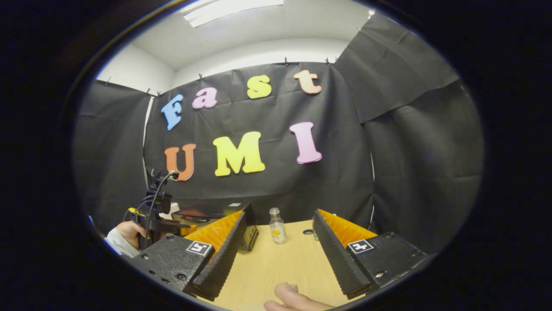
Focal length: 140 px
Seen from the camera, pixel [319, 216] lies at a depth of 0.127 m.
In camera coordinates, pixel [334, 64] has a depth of 0.965 m.
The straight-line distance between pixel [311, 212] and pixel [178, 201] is 1.014 m.
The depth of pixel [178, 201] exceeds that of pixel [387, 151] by 0.174 m.
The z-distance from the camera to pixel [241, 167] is 0.937 m.
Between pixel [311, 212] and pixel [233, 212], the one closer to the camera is pixel [233, 212].
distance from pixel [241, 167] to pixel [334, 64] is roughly 1.366 m
